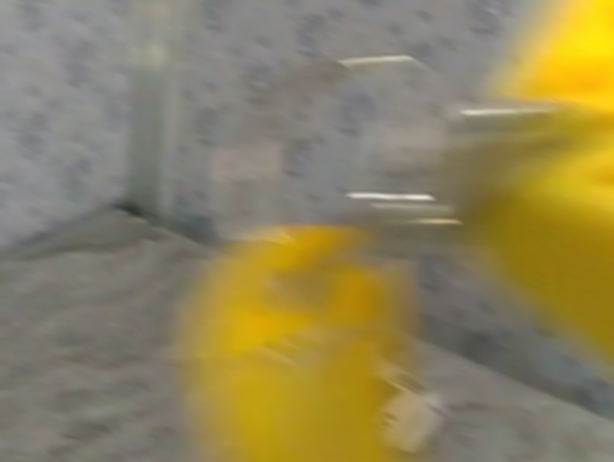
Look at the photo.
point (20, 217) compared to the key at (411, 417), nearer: key at (411, 417)
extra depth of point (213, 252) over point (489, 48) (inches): 5.8
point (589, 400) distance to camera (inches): 31.0
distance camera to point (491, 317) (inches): 32.2
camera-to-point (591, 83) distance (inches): 3.3
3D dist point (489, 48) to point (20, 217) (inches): 19.3
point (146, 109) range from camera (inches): 37.4
